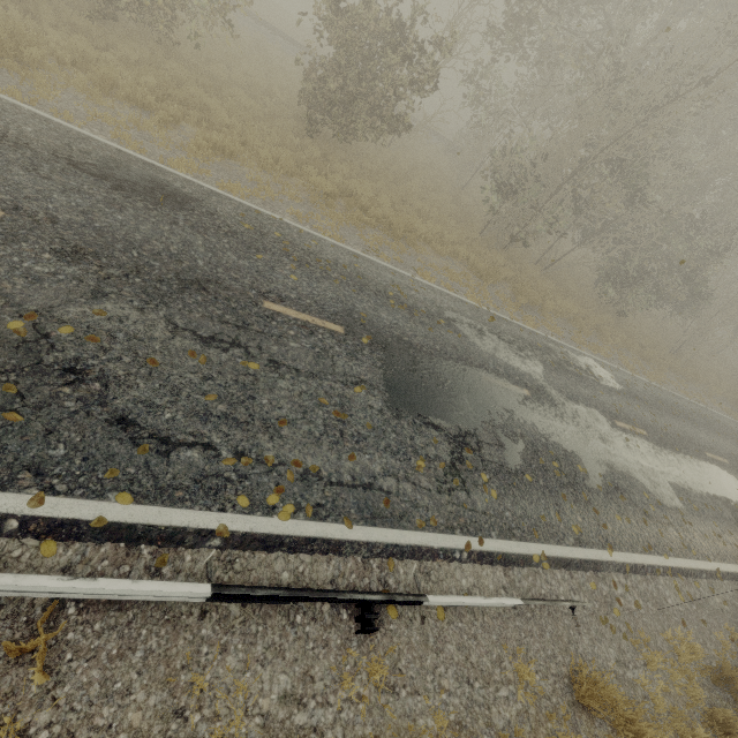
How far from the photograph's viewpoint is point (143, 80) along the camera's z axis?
9797 mm

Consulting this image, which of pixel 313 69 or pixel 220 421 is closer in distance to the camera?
pixel 220 421

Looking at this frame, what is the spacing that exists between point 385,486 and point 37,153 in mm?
7700

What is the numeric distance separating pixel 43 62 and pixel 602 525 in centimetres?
1534

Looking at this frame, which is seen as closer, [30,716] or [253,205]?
[30,716]

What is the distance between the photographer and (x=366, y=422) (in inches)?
224

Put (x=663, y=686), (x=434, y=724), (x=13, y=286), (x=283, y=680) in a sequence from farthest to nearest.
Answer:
1. (x=663, y=686)
2. (x=13, y=286)
3. (x=434, y=724)
4. (x=283, y=680)

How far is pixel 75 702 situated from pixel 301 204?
10.4 meters

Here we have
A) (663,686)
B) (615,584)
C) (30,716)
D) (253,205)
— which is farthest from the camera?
(253,205)

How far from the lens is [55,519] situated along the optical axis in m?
3.24

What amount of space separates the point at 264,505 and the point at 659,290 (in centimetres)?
2199

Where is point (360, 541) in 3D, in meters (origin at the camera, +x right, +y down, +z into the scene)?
(-0.11, 2.10, 4.49)

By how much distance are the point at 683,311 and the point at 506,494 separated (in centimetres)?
2217

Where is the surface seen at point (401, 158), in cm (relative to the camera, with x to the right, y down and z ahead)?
(169, -1084, 1900)

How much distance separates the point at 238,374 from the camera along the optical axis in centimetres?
509

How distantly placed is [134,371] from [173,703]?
325 cm

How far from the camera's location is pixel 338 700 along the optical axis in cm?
348

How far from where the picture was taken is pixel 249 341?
556 cm

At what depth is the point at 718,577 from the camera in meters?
8.05

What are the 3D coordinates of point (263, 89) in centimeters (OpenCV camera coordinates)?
(-418, -1107, 1460)

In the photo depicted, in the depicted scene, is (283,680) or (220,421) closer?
(283,680)

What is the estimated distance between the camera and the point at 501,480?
6.40 m

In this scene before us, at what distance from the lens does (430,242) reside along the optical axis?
13508 millimetres
